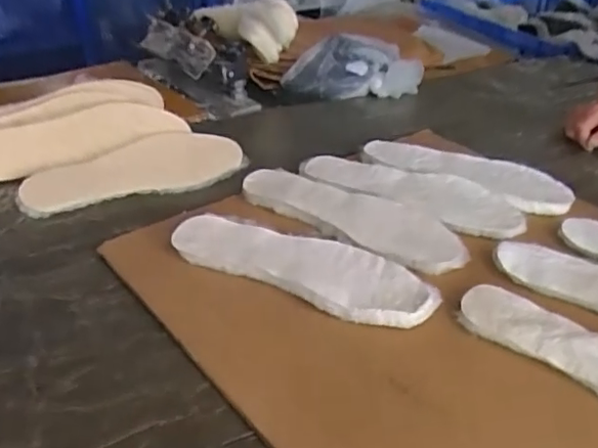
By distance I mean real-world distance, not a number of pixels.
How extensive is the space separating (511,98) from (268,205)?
0.631 metres

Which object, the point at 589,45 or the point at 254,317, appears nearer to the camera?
the point at 254,317

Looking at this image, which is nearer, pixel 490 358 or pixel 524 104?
pixel 490 358

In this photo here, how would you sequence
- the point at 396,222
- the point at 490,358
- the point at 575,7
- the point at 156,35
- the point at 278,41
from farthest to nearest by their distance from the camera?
1. the point at 575,7
2. the point at 156,35
3. the point at 278,41
4. the point at 396,222
5. the point at 490,358

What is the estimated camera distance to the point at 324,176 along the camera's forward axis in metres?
0.765

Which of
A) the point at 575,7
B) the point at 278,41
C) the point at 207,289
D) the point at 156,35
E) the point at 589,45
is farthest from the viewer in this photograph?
the point at 575,7

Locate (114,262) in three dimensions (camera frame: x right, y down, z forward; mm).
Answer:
(-199, 41, 628)

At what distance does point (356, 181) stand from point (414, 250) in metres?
0.163

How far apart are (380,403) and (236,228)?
0.850 ft

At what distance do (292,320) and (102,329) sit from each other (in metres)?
0.179

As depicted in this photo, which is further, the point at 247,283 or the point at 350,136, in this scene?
the point at 350,136

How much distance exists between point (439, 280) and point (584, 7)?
1365 millimetres

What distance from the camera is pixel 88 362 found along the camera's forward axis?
0.516 m

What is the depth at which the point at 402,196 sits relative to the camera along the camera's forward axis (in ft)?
2.355

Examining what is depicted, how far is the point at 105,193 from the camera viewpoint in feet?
2.407

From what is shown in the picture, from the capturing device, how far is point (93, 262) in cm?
63.3

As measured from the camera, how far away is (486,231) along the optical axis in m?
0.664

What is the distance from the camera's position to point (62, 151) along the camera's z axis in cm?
75.4

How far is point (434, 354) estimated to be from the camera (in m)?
0.524

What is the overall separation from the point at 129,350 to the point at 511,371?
0.341m

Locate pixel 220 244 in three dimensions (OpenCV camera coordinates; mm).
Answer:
(-83, 22, 615)

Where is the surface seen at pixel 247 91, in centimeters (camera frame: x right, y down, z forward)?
(-9.2, -23.5, 103.1)

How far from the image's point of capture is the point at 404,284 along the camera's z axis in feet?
1.892
